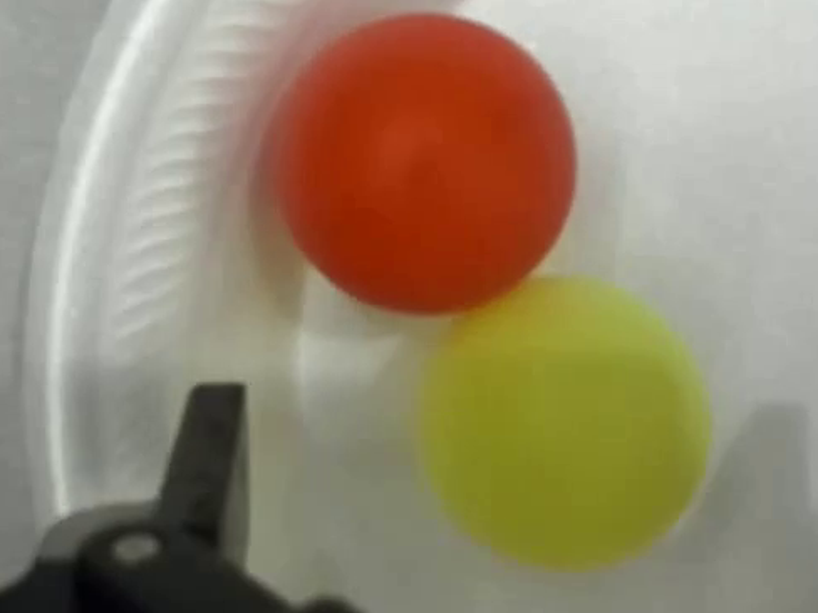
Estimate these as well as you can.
required jaw opening for the yellow ball @ column 565, row 422 ... 4 cm
the orange ball @ column 424, row 161 depth from viewpoint ... 15 cm
